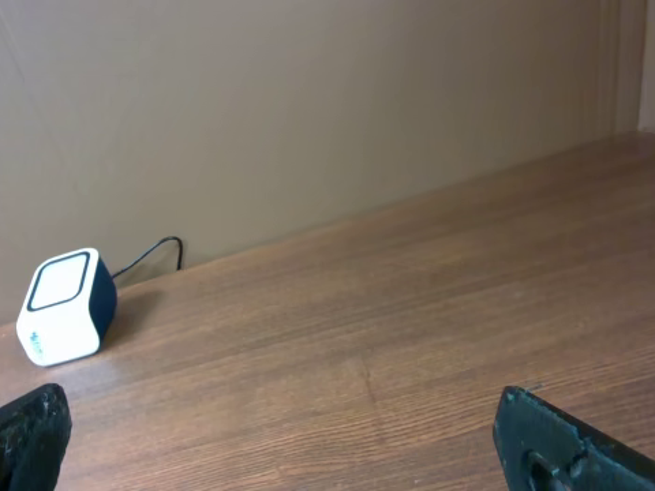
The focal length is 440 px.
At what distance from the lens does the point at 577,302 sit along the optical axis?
1.251 ft

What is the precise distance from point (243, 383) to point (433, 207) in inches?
13.72

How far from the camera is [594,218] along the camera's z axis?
1.599ft

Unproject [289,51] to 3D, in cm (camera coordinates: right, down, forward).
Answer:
(-4.7, -23.8, 53.9)

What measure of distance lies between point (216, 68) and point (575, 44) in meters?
0.462

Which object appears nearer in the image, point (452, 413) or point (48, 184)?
point (452, 413)

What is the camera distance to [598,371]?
31.6 cm

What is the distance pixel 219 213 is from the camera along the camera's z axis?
2.009 ft

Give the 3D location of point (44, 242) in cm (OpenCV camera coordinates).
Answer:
(-39.9, -0.5, 58.4)

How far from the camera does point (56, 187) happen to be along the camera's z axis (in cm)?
55.6

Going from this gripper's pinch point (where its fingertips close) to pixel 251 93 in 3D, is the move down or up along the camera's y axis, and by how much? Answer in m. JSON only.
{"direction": "up", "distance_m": 0.227}

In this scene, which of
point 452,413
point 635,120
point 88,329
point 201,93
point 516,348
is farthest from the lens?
point 635,120

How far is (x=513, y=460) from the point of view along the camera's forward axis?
0.092 m

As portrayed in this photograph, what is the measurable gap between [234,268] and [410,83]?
0.334 m

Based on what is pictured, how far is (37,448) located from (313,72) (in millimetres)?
543

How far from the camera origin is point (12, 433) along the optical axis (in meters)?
0.071

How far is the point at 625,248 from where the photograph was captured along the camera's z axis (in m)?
0.430

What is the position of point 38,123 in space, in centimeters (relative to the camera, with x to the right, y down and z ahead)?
(-36.3, -15.4, 51.9)

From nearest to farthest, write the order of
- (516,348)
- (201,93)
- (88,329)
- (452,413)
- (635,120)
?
(452,413) → (516,348) → (88,329) → (201,93) → (635,120)

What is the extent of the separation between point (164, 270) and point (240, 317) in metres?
0.217

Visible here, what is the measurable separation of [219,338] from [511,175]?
448 millimetres

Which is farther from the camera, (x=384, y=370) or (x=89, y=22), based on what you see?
(x=89, y=22)

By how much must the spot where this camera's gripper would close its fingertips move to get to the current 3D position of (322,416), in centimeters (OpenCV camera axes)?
(0.6, 9.3, 23.7)

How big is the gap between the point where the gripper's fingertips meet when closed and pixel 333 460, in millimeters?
230

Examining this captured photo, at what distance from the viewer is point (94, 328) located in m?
0.473

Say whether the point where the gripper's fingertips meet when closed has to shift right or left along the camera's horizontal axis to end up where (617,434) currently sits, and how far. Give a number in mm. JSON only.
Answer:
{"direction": "right", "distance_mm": 178}

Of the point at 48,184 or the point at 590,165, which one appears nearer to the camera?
the point at 48,184
